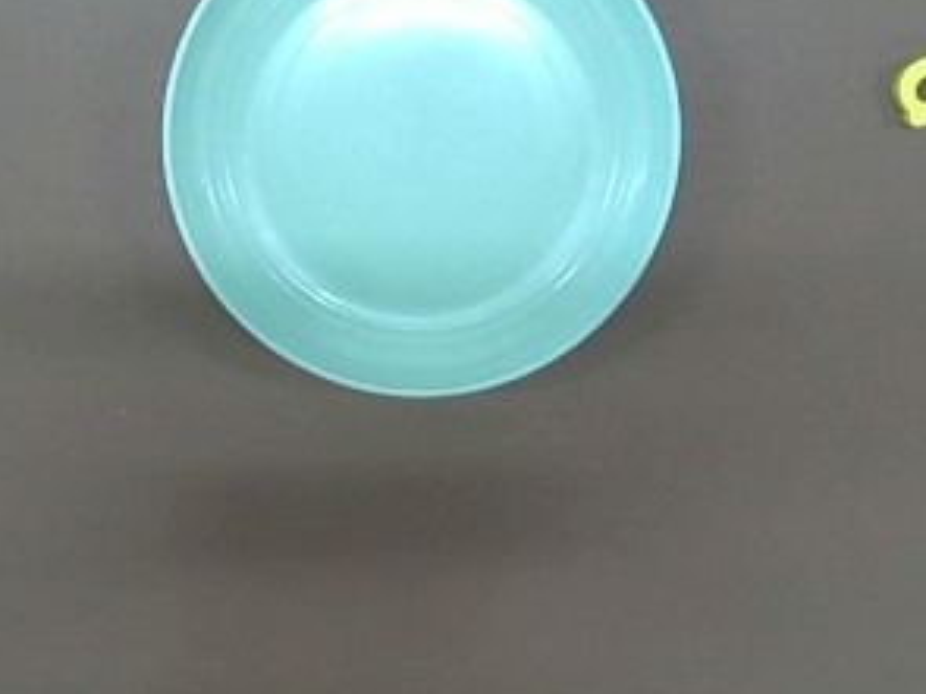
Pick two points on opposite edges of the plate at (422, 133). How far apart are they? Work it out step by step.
Physical size ≈ 19.7 cm
Edges: (164, 136), (679, 136)
Size in pixels = 679 - 164 = 515 px
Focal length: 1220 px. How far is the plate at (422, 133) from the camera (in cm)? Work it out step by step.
Depth = focal length · physical size / size in pixels = 1220 · 19.7 / 515 = 46.7 cm
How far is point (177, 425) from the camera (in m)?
0.518
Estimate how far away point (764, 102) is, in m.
0.486
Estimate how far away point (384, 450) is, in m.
0.520
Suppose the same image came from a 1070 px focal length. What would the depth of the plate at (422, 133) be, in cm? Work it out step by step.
Depth = focal length · physical size / size in pixels = 1070 · 19.7 / 515 = 40.9 cm
